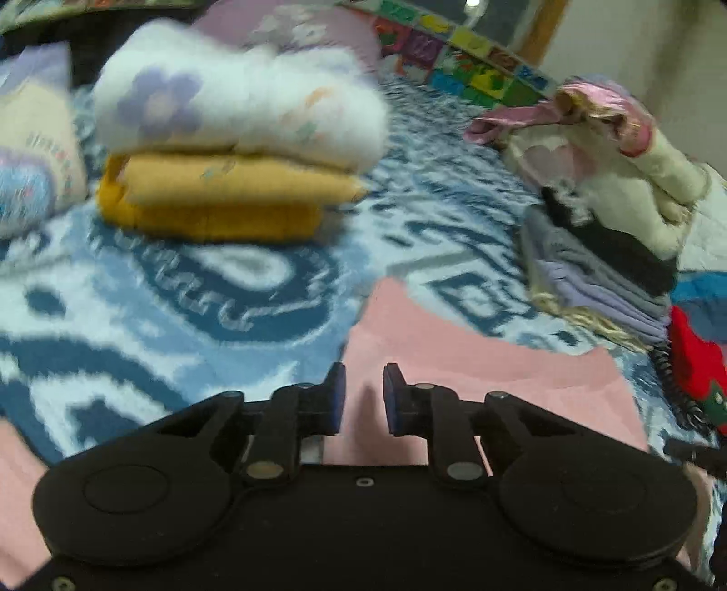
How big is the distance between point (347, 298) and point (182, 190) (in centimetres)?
13.8

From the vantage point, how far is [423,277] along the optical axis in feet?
0.990

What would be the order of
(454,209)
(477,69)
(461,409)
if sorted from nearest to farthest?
(461,409), (454,209), (477,69)

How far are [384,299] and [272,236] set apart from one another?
0.101 metres

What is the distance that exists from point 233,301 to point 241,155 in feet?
0.312

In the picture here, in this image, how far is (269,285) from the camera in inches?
9.02

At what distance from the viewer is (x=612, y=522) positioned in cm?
3.7

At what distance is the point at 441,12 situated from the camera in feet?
3.537

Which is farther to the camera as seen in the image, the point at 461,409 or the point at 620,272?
the point at 620,272

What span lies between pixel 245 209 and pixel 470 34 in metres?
1.494

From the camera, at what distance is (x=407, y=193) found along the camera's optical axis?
0.436 metres

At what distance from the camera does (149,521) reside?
3.9cm

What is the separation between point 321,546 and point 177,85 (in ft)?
0.715

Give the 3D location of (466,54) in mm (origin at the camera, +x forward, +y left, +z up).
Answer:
(1191, -454, 1067)

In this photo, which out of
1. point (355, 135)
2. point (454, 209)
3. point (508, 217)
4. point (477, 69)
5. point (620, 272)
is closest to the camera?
point (355, 135)

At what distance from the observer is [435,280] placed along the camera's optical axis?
30.7 cm

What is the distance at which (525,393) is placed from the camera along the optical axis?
23.0cm

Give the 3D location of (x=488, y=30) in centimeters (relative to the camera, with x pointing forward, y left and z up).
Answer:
(112.4, -56.1, 120.2)

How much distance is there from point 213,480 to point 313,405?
47 mm

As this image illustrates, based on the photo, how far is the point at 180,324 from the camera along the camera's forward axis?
0.180 meters

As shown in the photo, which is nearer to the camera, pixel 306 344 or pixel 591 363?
pixel 306 344

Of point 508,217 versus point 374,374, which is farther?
point 508,217

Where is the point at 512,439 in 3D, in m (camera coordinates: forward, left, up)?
(0.071, -0.036, -0.035)
